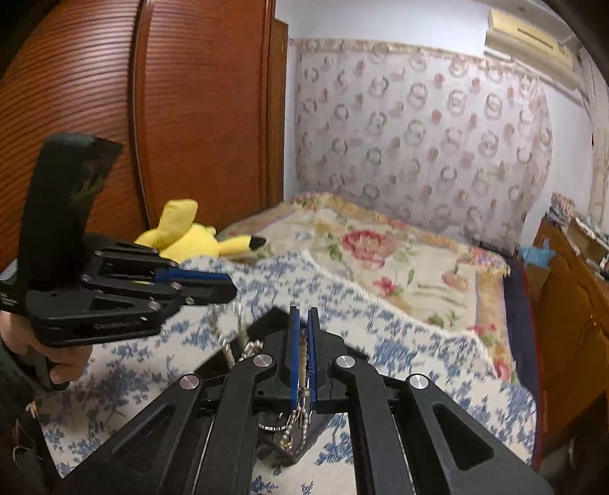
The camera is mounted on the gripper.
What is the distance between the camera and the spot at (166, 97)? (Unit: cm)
about 61.3 cm
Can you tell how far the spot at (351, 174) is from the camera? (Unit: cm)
about 198.2 cm
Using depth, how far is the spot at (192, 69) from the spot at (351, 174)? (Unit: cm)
about 160.5 cm
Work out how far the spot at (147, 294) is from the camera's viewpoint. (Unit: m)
about 0.113 m
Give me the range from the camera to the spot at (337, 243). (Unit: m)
about 1.063 m
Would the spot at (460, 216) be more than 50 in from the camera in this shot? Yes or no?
yes
